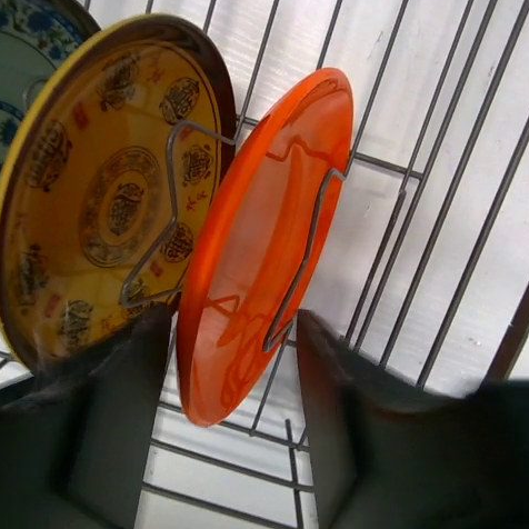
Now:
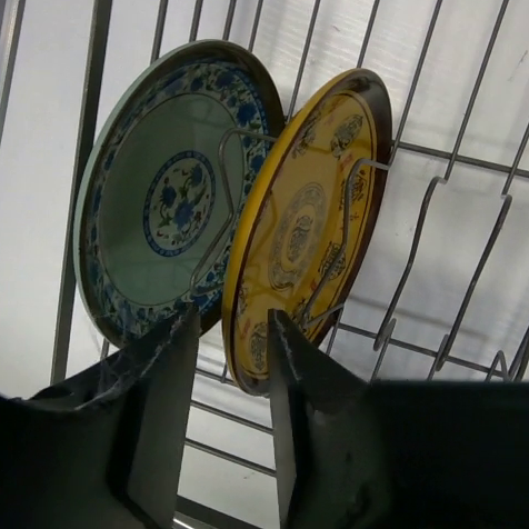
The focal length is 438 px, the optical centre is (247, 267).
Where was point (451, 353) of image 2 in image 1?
hidden
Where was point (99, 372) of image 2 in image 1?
on the gripper
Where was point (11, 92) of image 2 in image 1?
out of view
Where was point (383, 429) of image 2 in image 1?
on the gripper
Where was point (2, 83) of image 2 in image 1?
out of view
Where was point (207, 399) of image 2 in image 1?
hidden
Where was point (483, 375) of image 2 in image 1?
hidden
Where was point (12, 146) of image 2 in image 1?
out of view
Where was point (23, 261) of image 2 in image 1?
out of view
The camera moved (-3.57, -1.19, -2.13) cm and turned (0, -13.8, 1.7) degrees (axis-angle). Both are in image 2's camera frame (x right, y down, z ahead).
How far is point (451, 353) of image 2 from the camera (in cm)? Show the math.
In image 1: hidden, so can't triangulate
Depth ≈ 27.4 cm
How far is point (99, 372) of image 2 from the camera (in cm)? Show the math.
In image 1: it moves with the camera, so can't triangulate
Depth ≈ 8.7 cm
